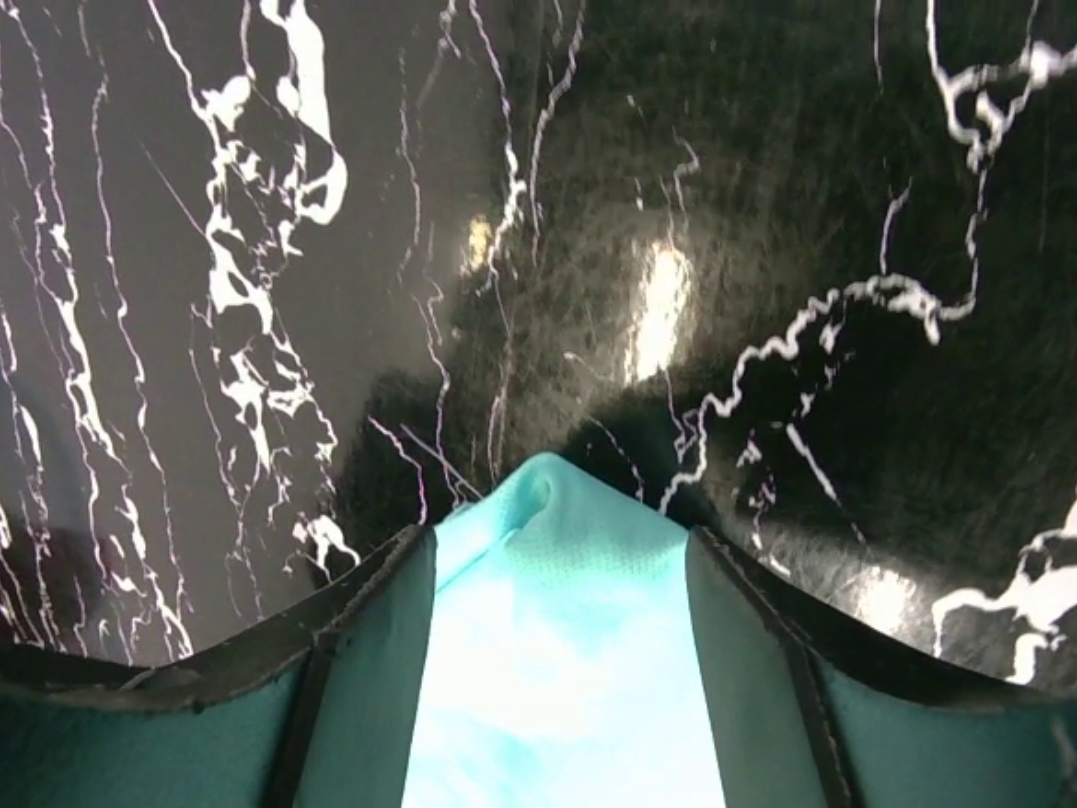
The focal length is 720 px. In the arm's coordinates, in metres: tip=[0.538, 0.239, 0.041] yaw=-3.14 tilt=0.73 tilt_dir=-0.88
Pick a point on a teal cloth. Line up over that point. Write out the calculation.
Teal cloth: at (562, 764)
Going straight down, the gripper lands at: (593, 515)
Error right in the picture ≈ -0.007 m
Error up in the picture ≈ -0.072 m
Picture right, in the arm's axes = (cos(yaw), sin(yaw)) = (cos(-3.14), sin(-3.14)) = (-1.000, -0.002)
Picture up, in the arm's axes = (-sin(yaw), cos(yaw)) = (0.002, -1.000)
Move = error right × picture right + error up × picture up = -0.007 × (-1.000, -0.002) + (-0.072) × (0.002, -1.000) = (0.007, 0.072) m
New position = tip + move = (0.538, 0.239) + (0.007, 0.072) = (0.545, 0.311) m
Distance to move = √(0.007² + 0.072²) = 0.072 m
Lined up before moving (within 0.02 m)? 0.072 ≥ 0.02, so no
